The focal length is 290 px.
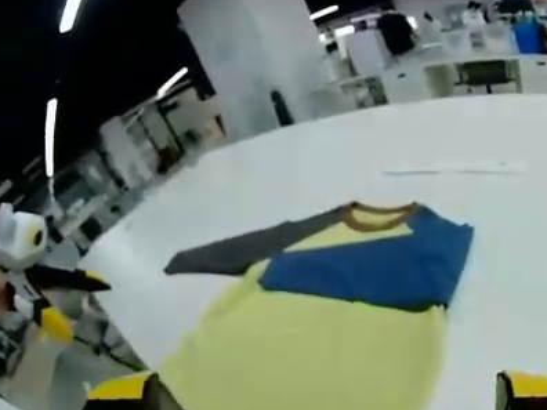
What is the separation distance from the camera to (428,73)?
2.048 meters

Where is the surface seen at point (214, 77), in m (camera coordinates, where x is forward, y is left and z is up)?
(3.357, 0.769, 1.575)

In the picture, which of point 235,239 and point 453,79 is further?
point 453,79

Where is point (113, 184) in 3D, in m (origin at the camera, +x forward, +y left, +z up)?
(5.166, 3.148, 0.505)

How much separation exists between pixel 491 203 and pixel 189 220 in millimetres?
841

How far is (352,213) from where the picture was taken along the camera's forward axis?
51.1 centimetres

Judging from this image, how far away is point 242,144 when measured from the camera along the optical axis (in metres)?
1.666

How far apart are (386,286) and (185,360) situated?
0.314 m

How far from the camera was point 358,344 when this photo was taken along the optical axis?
0.932 ft

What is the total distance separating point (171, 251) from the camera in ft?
2.582

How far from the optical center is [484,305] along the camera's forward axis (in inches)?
9.42

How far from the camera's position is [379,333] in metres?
0.283

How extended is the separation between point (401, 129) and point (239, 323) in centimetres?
70.8

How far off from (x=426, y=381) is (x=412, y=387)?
1.4 centimetres

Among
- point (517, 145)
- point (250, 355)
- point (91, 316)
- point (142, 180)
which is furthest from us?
point (142, 180)

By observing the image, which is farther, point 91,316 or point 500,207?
point 91,316

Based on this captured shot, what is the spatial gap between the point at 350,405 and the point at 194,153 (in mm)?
5609

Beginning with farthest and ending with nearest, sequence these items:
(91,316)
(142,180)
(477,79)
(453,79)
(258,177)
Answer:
(142,180) > (453,79) > (477,79) > (91,316) > (258,177)

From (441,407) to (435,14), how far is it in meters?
6.902

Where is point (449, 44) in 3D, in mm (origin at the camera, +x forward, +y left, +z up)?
(1760, -1281, 1340)

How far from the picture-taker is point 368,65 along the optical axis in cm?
232.8

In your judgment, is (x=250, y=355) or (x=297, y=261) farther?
(x=297, y=261)

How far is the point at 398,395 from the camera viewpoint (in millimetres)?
210
